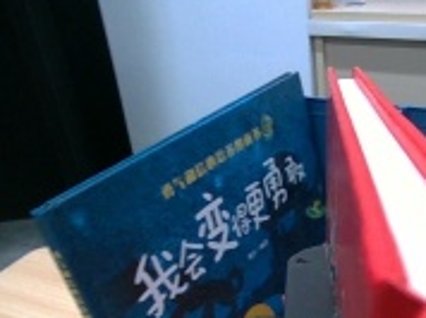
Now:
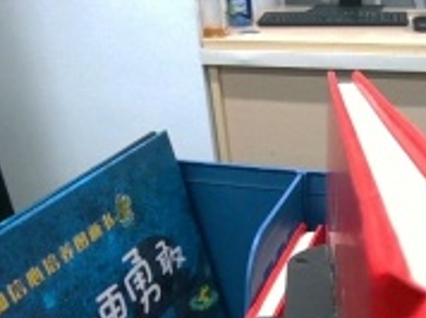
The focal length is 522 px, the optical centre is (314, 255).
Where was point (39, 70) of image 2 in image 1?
[162, 39]
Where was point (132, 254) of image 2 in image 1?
[270, 162]
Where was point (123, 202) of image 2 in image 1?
[266, 121]
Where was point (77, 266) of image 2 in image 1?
[236, 162]
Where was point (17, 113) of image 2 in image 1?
[141, 78]
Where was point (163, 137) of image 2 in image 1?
[296, 77]
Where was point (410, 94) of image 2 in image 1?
out of view
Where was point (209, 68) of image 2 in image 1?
[315, 38]
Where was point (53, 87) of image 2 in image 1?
[174, 55]
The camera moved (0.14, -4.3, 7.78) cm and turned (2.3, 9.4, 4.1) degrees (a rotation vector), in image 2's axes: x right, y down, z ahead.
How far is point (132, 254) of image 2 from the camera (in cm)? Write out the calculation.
Same point in image 1: (270, 162)
Lens distortion: small
Corrected for the turn = (270, 162) rotated by (-2.3, -9.4, -4.1) degrees = (176, 188)
Shift in y = 188 - 254 = -66 px
Pixels from centre = 188 - 255 = -67 px
Depth = (focal length · move down - pixels from centre · move ahead) / shift = (522 · (-4.3) - (-67) · 7.78) / (-66) = (-2244.6 - (-521.26)) / (-66) = -1723.34 / (-66) = 26.1 cm
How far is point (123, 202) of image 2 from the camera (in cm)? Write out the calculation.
Same point in image 1: (266, 121)
Lens distortion: small
Corrected for the turn = (266, 121) rotated by (-2.3, -9.4, -4.1) degrees = (169, 146)
Shift in y = 146 - 202 = -56 px
Pixels from centre = 146 - 255 = -109 px
Depth = (focal length · move down - pixels from centre · move ahead) / shift = (522 · (-4.3) - (-109) · 7.78) / (-56) = (-2244.6 - (-848.02)) / (-56) = -1396.58 / (-56) = 24.9 cm
